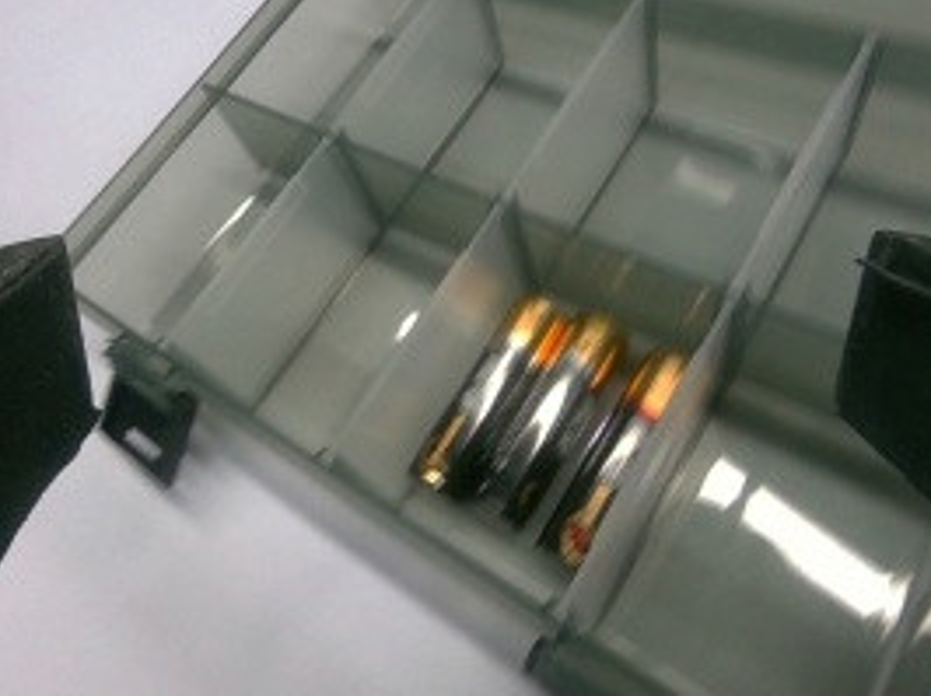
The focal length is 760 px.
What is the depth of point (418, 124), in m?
0.21
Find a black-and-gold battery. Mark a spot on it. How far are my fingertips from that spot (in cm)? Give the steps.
Where the fingertips would meet: at (465, 320), depth ≈ 11.2 cm
Black-and-gold battery: at (449, 463), depth ≈ 16.1 cm
Forward = object depth - fingertip depth = 16.1 - 11.2 = 4.9 cm
Right of the fingertips ≈ 0.1 cm
Down from the fingertips ≈ 3.3 cm
Distance = sqrt(forward^2 + right^2 + down^2) = sqrt(4.9^2 + 0.1^2 + 3.3^2) = 5.9 cm
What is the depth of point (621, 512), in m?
0.13
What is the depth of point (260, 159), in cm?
22.9
